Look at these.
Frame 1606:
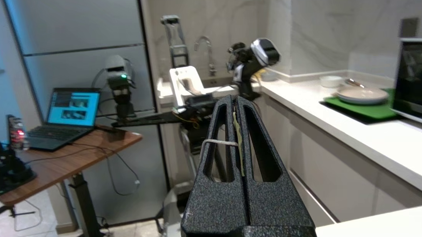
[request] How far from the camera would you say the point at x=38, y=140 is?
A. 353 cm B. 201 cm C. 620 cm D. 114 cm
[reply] D. 114 cm
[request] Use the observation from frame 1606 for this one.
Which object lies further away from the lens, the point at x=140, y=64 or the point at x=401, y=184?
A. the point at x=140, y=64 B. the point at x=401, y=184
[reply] A. the point at x=140, y=64
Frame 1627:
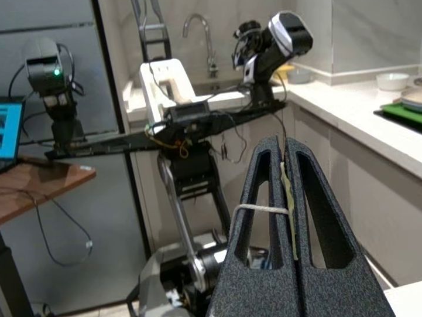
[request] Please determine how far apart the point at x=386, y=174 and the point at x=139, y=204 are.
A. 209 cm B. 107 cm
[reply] B. 107 cm
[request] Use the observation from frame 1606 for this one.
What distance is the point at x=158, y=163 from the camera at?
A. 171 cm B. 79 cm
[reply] A. 171 cm
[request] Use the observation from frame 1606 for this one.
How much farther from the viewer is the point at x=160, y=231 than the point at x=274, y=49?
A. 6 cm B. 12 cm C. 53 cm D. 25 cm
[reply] D. 25 cm
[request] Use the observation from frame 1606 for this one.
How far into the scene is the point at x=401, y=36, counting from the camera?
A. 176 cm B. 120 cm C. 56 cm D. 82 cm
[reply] B. 120 cm
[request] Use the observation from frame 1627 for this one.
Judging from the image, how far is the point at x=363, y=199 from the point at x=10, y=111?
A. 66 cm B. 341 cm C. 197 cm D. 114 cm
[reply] D. 114 cm
